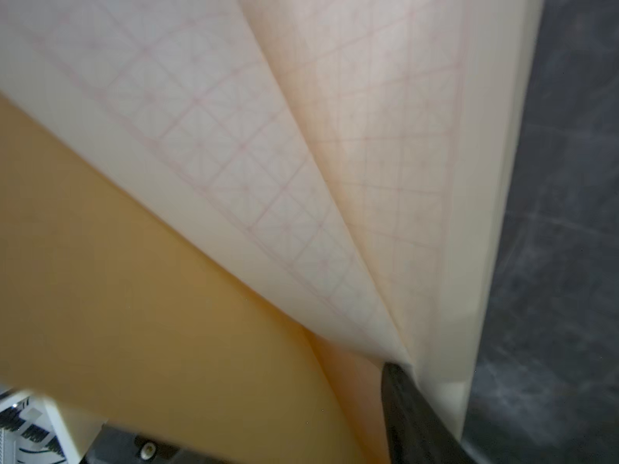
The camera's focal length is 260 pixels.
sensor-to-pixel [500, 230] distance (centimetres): 6.4
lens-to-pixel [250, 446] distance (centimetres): 7.0
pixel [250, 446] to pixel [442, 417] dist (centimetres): 5.9
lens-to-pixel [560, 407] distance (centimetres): 5.8
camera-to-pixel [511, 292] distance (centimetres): 6.3
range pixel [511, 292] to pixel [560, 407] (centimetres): 2.6
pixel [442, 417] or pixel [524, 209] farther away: pixel [442, 417]
